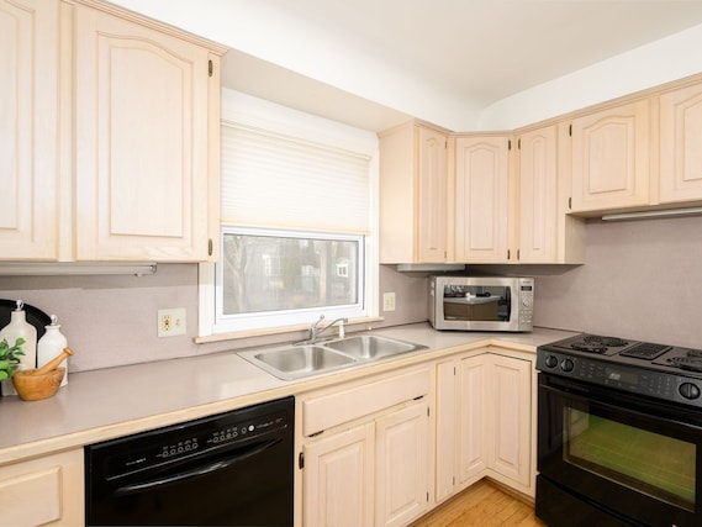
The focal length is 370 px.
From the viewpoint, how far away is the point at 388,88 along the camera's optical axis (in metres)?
2.14

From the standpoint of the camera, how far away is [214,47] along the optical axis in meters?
1.52

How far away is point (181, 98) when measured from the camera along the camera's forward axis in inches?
57.3

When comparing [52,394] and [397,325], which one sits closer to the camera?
[52,394]

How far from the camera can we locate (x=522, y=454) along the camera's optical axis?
2036mm

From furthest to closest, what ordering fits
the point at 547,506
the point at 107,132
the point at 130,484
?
the point at 547,506 → the point at 107,132 → the point at 130,484

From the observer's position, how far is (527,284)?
2.29m

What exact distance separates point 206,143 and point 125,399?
98 centimetres

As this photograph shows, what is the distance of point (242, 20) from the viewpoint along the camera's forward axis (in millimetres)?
1627

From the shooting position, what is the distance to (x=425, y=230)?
7.63 feet

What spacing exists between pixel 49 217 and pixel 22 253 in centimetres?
13

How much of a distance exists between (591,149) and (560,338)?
3.70 ft

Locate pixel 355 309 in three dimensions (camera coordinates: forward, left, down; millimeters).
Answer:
(2455, -37, 307)

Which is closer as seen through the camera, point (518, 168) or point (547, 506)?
point (547, 506)

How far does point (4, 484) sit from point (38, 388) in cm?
34

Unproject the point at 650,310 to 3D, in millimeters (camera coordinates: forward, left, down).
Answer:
(2067, -1751, 274)

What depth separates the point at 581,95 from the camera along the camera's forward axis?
224cm

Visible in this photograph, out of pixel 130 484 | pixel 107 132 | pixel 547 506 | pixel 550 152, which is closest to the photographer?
pixel 130 484

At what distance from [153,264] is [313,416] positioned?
955 mm

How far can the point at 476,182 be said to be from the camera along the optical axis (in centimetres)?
243

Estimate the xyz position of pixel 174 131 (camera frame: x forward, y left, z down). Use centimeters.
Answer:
(144, 68, -51)

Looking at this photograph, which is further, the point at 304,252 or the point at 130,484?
the point at 304,252

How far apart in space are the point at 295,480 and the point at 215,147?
4.48 ft
